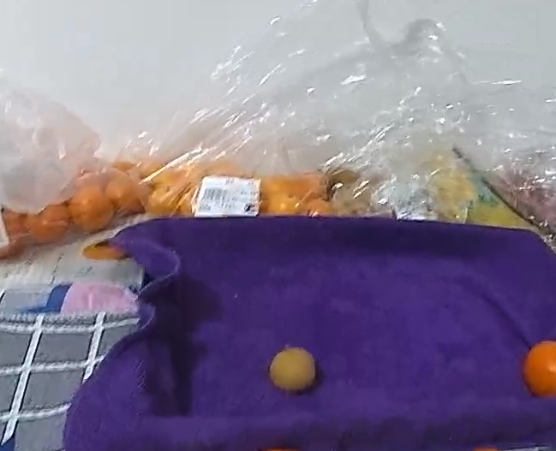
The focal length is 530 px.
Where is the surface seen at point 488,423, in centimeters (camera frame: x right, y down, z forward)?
(10.9, 9.6, 24.0)

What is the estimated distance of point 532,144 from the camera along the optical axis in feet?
1.488

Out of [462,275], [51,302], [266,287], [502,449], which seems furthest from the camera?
[462,275]

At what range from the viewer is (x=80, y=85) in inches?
19.13

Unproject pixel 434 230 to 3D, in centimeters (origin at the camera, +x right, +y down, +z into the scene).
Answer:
(12.9, 0.0, 42.7)

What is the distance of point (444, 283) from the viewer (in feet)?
1.327

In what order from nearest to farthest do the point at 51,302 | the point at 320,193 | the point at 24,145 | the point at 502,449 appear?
the point at 502,449
the point at 24,145
the point at 51,302
the point at 320,193

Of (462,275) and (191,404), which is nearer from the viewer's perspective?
(191,404)

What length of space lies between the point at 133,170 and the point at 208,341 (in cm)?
23.5

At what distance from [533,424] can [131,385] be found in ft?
0.695

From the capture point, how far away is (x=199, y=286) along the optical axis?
0.368 m

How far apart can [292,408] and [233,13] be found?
0.376m

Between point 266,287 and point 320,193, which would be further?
point 320,193

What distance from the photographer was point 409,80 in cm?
49.0

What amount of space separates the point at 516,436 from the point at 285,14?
0.365 meters

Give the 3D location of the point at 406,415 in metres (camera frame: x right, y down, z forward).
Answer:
(0.061, 0.088, 0.232)

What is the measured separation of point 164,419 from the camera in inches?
8.48

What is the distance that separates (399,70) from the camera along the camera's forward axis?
493 millimetres

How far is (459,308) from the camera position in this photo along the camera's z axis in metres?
0.375

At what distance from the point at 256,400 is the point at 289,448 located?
5.3 cm

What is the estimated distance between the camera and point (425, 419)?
23.3cm

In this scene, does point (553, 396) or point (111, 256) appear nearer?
point (553, 396)

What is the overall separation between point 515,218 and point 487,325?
0.154 meters
